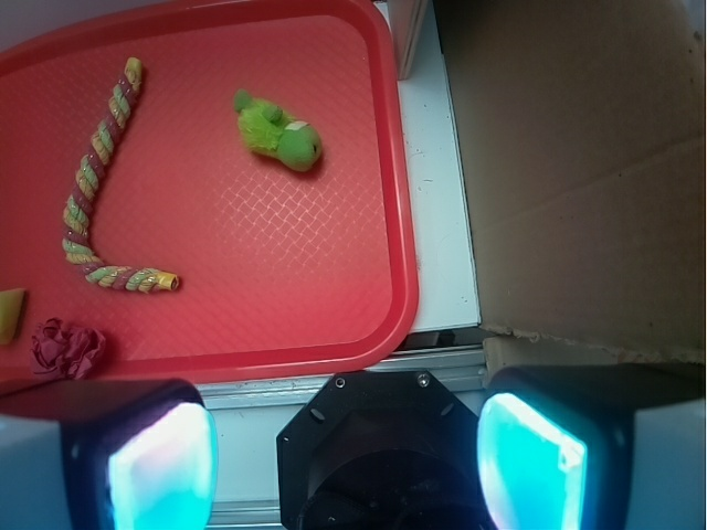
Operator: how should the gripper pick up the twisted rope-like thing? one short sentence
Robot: Grip it across its thickness near the middle, since the bent shape could swing if held by one end.
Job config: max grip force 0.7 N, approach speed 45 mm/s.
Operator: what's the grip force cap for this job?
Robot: 0.7 N max
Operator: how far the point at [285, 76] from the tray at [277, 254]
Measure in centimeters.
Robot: The point at [285, 76] and the tray at [277, 254] sit about 15.9 centimetres from each other.
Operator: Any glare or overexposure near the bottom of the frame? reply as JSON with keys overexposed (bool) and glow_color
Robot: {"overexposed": true, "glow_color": "cyan"}
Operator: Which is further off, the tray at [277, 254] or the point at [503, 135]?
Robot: Between the tray at [277, 254] and the point at [503, 135], the more distant from the lens is the tray at [277, 254].
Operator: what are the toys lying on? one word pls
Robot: Tray
